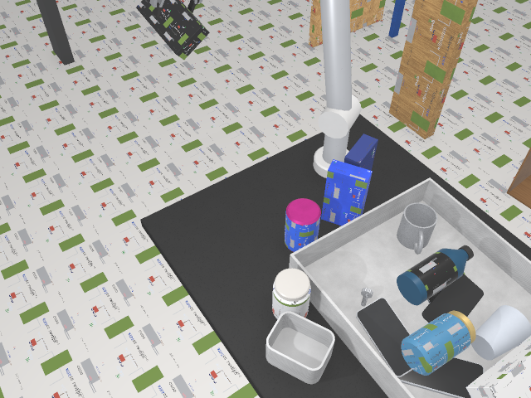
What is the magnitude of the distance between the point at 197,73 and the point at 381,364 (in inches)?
81.22

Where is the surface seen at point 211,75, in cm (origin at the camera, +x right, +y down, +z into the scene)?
(-27.9, -63.7, 265.1)

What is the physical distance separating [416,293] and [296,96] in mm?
1703

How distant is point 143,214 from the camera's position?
6.665 ft

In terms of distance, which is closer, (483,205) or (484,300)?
(484,300)

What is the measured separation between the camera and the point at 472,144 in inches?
91.04

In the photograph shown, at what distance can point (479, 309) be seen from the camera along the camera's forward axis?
105.7 cm

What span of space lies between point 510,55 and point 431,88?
0.94 metres

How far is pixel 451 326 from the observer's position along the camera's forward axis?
918 mm

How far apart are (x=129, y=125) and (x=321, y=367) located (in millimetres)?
1759

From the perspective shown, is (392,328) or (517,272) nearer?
(392,328)

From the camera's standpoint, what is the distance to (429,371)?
2.912ft

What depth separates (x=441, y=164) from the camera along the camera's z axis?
222.7cm

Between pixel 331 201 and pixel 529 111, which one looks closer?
pixel 331 201

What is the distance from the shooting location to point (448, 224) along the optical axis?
47.45 inches

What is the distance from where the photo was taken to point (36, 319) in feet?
5.66

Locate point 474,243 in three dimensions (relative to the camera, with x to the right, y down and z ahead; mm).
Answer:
(470, 100, 1163)
